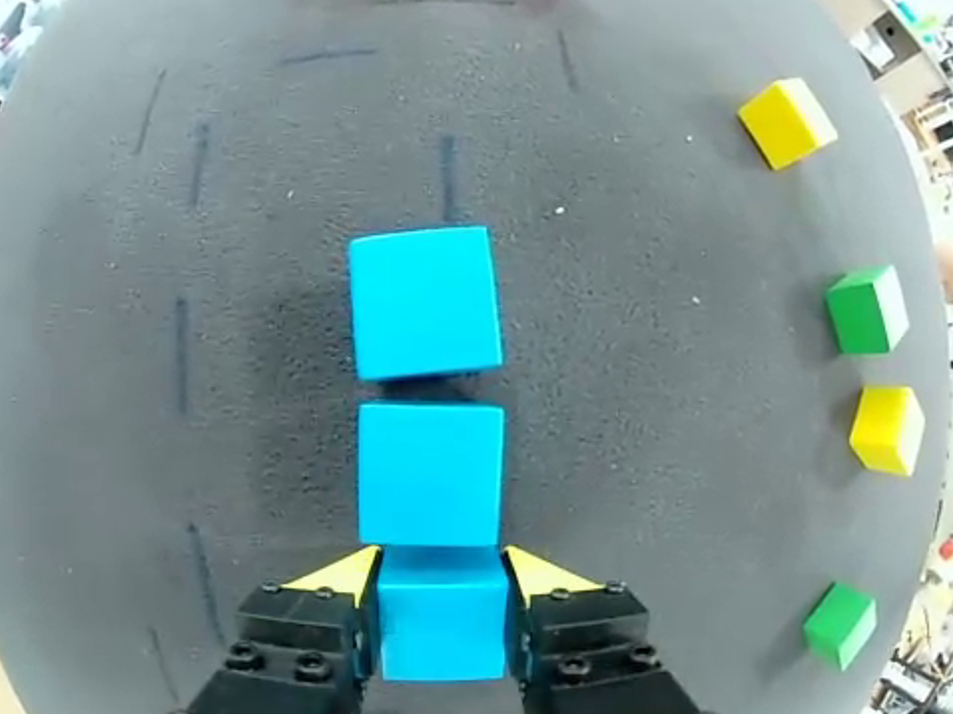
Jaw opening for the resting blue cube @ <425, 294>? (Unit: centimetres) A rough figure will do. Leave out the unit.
3
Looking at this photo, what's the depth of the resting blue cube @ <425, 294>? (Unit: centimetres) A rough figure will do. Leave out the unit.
8
